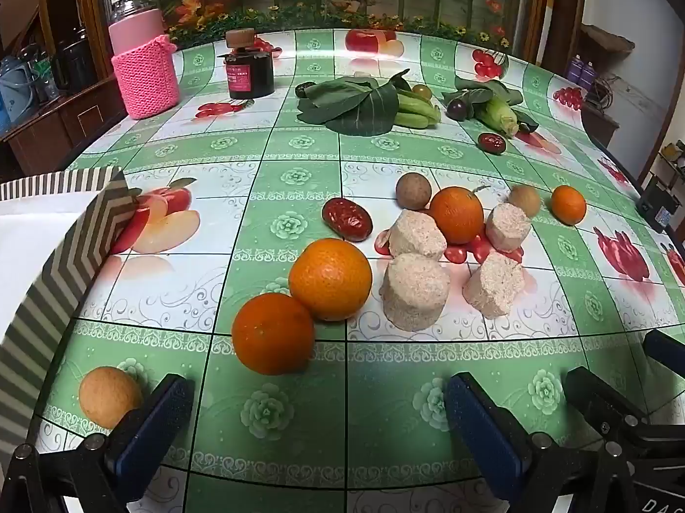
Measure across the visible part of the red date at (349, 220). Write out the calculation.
Actual span ≈ 2.9 cm
Opposite edges: (326, 202), (369, 236)
Apparent span = √((369 − 326)² + (236 − 202)²) = 55 px
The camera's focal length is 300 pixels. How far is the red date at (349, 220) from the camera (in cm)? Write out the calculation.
Depth = focal length × actual span / apparent span = 300 × 2.9 / 55 = 15.8 cm
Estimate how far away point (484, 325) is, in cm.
12.8
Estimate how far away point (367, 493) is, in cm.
8.8
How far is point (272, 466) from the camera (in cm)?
9.4
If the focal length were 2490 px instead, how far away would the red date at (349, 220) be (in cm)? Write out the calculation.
Depth = focal length × actual span / apparent span = 2490 × 2.9 / 55 = 131.3 cm
